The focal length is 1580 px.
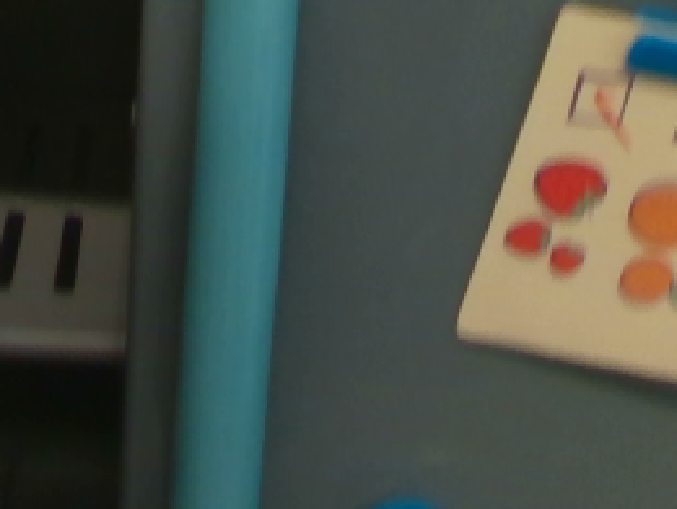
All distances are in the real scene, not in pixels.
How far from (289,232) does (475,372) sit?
0.056 m

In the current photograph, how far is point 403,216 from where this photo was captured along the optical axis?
357 millimetres

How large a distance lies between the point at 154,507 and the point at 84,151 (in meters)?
0.189

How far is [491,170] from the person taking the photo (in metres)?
0.356

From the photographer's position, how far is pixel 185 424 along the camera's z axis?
0.343m

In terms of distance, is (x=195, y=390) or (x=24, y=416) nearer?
(x=195, y=390)

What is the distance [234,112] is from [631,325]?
0.110 m

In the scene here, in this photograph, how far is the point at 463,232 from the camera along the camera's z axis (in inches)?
14.20

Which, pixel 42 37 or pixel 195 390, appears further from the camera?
pixel 42 37

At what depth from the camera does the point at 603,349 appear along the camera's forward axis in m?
0.375

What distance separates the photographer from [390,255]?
1.182ft

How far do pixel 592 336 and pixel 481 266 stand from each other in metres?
0.032

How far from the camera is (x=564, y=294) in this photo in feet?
1.208

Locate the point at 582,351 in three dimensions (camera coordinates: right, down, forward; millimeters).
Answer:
(55, 22, 374)

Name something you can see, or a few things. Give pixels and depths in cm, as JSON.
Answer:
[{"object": "fridge", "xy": [530, 396], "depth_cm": 37.8}]

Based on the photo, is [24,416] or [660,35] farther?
[24,416]

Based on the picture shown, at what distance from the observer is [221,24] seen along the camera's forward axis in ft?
1.065

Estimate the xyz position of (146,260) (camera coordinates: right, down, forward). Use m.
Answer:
(-0.042, 0.002, 0.347)
